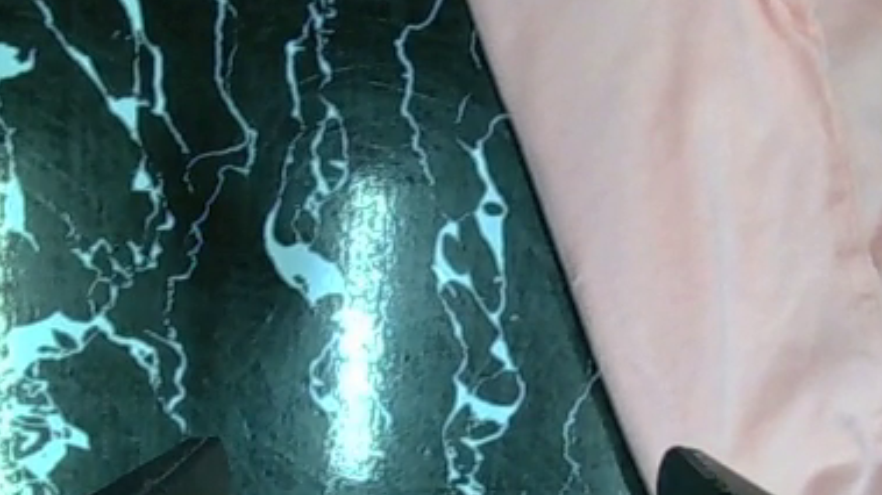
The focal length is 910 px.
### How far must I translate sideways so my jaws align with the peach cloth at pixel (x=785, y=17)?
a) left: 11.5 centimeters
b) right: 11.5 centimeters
b

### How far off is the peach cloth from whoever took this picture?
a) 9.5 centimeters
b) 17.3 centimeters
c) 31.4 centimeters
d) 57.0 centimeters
c

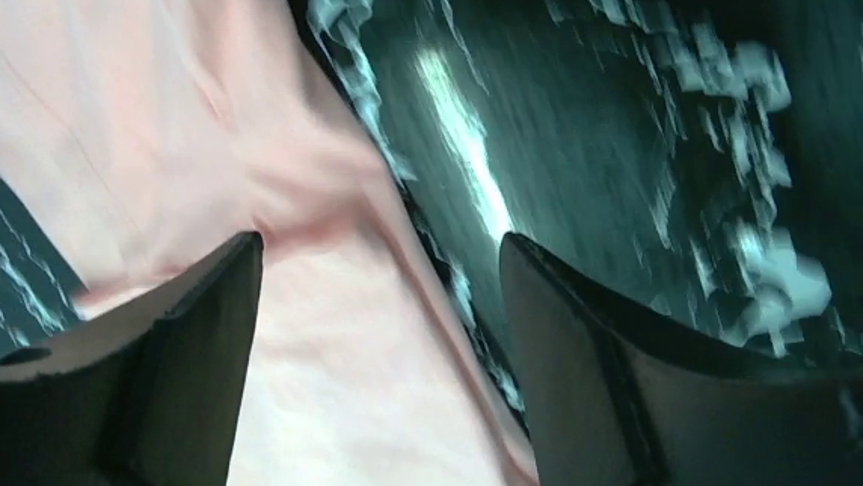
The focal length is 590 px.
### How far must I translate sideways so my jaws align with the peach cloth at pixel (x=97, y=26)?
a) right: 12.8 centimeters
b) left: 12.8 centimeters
b

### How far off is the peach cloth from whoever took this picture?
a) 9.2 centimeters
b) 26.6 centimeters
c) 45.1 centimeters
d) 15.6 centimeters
b

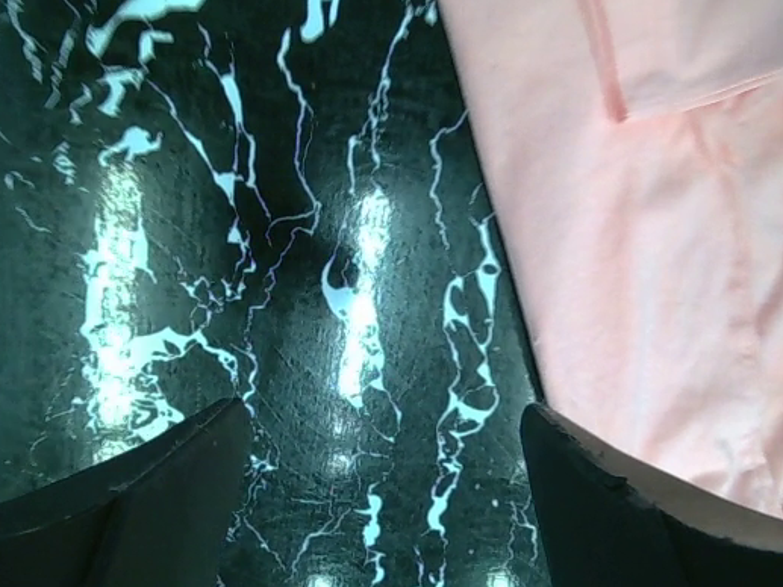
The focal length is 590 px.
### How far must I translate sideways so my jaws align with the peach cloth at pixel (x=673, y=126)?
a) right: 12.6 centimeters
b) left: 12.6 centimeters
a

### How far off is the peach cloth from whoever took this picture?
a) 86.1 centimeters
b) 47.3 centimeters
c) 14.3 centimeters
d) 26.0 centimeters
d

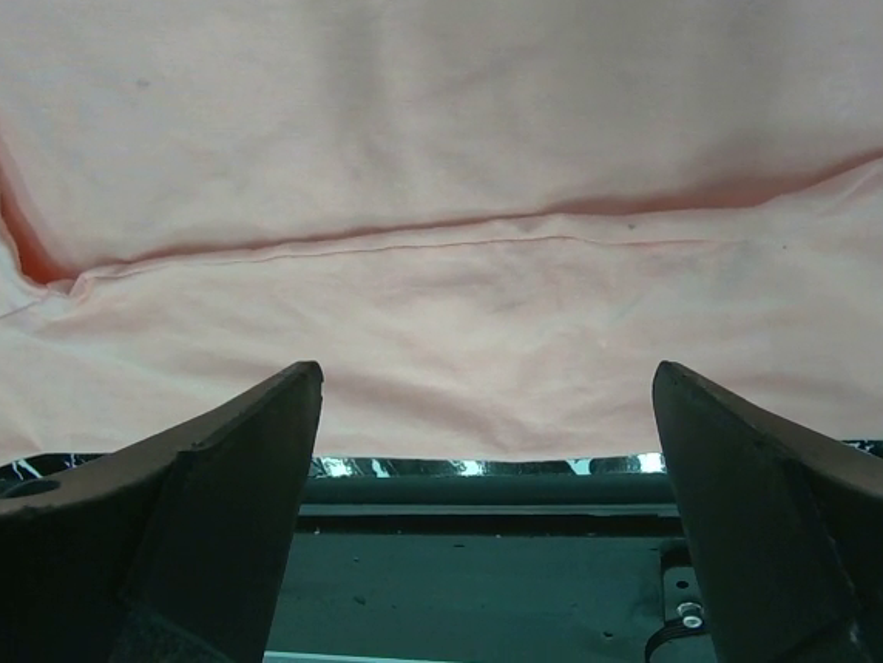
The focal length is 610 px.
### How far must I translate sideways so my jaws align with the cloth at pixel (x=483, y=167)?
Left: 0.1 centimeters

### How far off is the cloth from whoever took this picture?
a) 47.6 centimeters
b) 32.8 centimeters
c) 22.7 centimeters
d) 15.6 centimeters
c

